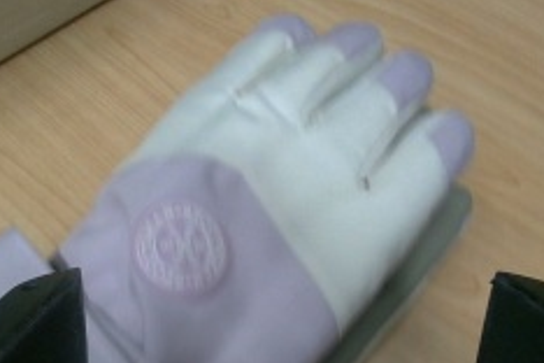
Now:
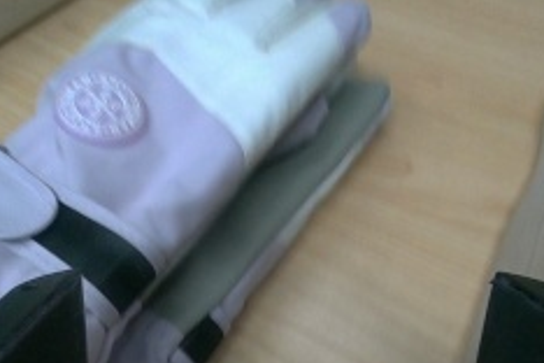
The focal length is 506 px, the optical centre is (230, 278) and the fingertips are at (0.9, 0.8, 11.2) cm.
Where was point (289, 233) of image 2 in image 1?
out of view
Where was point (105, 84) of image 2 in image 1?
[189, 219]
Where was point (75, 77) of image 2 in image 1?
[157, 210]
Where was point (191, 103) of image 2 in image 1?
[282, 248]
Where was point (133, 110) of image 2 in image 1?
[217, 252]
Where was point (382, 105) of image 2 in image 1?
[461, 223]
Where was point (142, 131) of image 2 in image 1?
[225, 277]
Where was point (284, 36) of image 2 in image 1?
[385, 161]
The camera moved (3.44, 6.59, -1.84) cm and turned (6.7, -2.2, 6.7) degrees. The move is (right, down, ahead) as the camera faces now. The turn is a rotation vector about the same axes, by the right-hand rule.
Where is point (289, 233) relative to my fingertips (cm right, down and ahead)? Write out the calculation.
Same point in image 1: out of view, so can't triangulate
Depth by eye ≈ 20.1 cm
Right of the camera = (x - centre x) × depth / focal length = (289 - 230) × 20.1 / 506 = 2.3 cm
Down from the camera = (y - centre y) × depth / focal length = (233 - 278) × 20.1 / 506 = -1.8 cm
From the fingertips = (right, down, depth) - fingertips = (2.3, -1.8, 20.1) - (0.9, 0.8, 11.2) = (1.4, -2.6, 8.9) cm
Between the fingers? no
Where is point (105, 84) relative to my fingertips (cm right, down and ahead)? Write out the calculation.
Same point in image 1: (189, 219)
Lens distortion: small
With the camera's turn undone = (189, 219) rotated by (-6.7, 2.2, -6.7) degrees = (206, 282)
Parallax in y = 282 - 84 = 198 px
Pixels from centre = 282 - 278 = 4 px
Depth = (focal length × move down - pixels from centre × move ahead) / parallax = (506 × 6.59 - 4 × (-1.84)) / 198 = (3334.54 - (-7.36)) / 198 = 3341.9 / 198 = 16.9 cm
Right of the camera = (x - centre x) × depth / focal length = (105 - 230) × 16.9 / 506 = -4.2 cm
Down from the camera = (y - centre y) × depth / focal length = (84 - 278) × 16.9 / 506 = -6.5 cm
From the fingertips = (right, down, depth) - fingertips = (-4.2, -6.5, 16.9) - (0.9, 0.8, 11.2) = (-5.1, -7.3, 5.7) cm
Between the fingers? no
